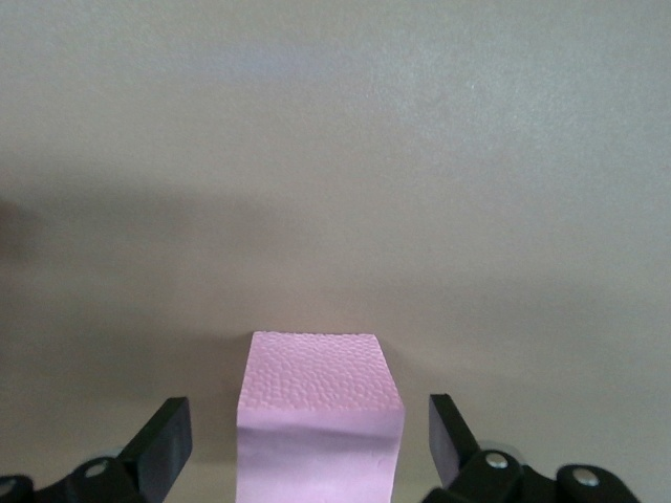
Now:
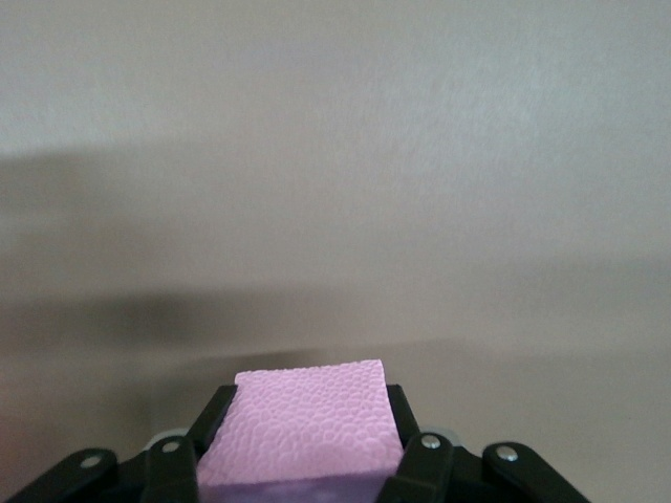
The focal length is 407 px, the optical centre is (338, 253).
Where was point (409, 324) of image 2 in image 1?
[538, 220]
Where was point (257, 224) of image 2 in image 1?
[416, 24]
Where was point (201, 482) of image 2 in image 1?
on the gripper
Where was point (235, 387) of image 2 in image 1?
on the gripper
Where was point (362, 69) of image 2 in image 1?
out of view
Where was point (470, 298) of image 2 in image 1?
[612, 213]
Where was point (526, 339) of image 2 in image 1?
[645, 279]
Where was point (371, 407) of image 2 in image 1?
moved
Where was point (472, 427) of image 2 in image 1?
[551, 357]
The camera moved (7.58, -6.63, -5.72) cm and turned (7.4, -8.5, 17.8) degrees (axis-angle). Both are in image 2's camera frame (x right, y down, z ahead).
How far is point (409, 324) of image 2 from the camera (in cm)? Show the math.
Match in image 1: (538, 220)
Lens distortion: small
With the camera's turn undone = (538, 220) rotated by (-7.4, 8.5, -17.8) degrees = (602, 198)
Parallax in x = 602 - 409 = 193 px
Pixels from centre = 602 - 338 = 264 px
Depth = (focal length * move right - pixels from centre * move ahead) / parallax = (407 * 7.58 - 264 * (-5.72)) / 193 = (3085.06 - (-1510.08)) / 193 = 4595.14 / 193 = 23.8 cm
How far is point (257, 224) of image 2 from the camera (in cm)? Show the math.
Match in image 1: (416, 24)
Lens distortion: small
With the camera's turn undone = (416, 24) rotated by (-7.4, 8.5, -17.8) degrees = (408, 62)
Parallax in y = 62 - 224 = -162 px
Pixels from centre = 62 - 253 = -191 px
Depth = (focal length * move down - pixels from centre * move ahead) / parallax = (407 * (-6.63) - (-191) * (-5.72)) / (-162) = (-2698.41 - 1092.52) / (-162) = -3790.93 / (-162) = 23.4 cm
